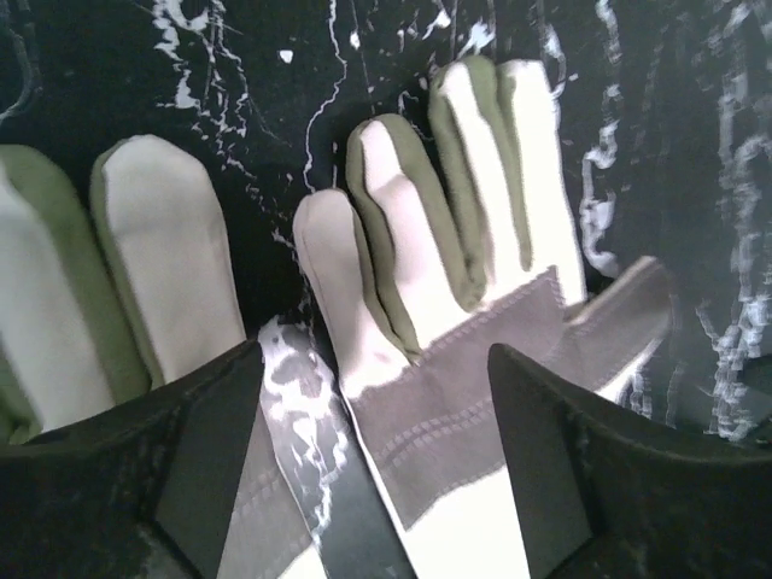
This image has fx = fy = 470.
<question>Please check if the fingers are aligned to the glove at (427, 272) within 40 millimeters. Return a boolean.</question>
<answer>True</answer>
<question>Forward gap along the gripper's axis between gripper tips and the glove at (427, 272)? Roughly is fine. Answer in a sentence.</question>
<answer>Measured along the approach axis, the fingertips are short of the glove at (427, 272) by 42 millimeters.</answer>
